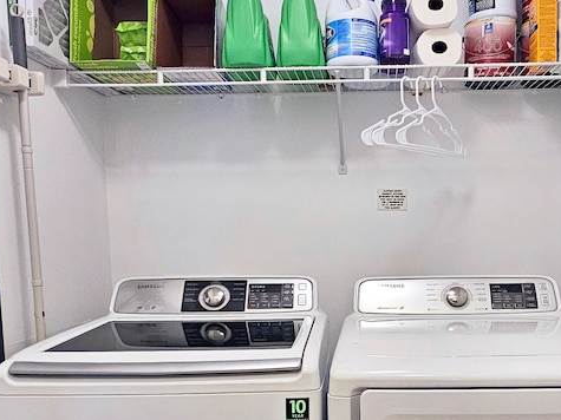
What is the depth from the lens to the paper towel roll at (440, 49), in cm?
174.1
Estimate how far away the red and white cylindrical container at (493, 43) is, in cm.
180.2
